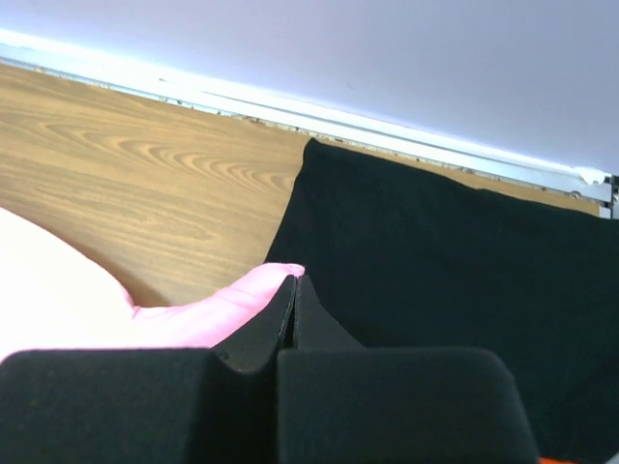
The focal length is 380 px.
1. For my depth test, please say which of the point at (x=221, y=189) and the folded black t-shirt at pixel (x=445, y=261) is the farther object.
the point at (x=221, y=189)
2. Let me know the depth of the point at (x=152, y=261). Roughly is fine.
37cm
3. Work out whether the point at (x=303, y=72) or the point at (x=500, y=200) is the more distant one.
the point at (x=303, y=72)
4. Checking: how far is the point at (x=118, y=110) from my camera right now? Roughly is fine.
43cm
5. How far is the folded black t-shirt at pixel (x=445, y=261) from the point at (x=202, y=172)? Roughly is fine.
26cm
